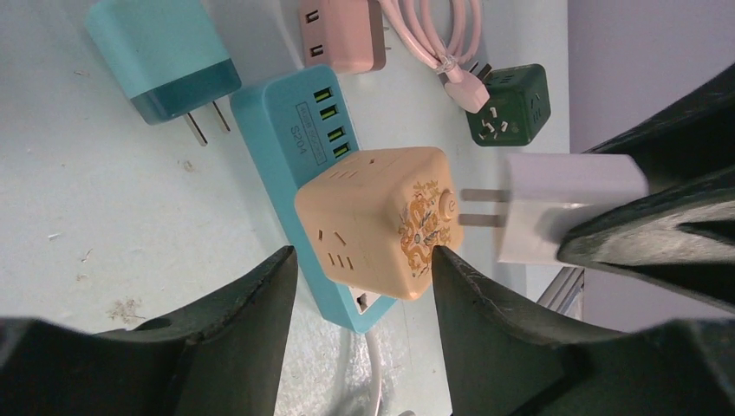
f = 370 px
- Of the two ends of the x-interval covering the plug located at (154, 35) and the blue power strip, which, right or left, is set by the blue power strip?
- right
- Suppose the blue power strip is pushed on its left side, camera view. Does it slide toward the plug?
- no
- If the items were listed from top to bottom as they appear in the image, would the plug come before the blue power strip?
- yes
